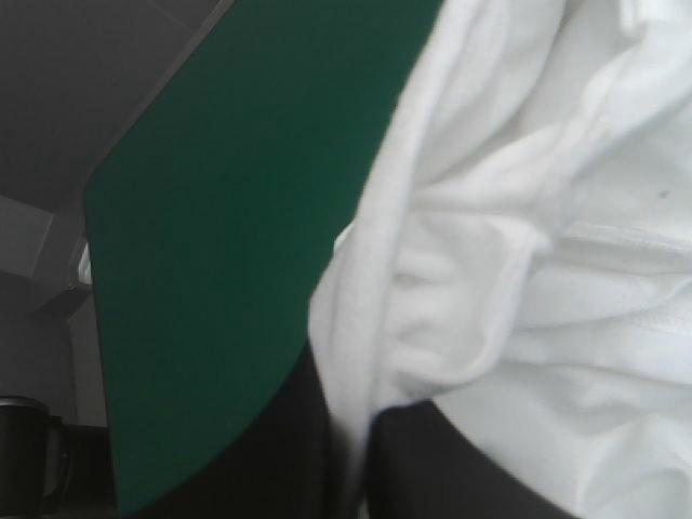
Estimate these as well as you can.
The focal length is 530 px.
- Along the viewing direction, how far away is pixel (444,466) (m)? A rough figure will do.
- 0.07 m
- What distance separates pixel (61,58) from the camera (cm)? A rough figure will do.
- 72 cm
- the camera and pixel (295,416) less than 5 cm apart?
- No
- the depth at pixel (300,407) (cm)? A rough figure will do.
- 9 cm
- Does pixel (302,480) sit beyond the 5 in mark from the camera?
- No
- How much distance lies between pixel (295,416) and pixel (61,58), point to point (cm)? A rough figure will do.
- 78 cm
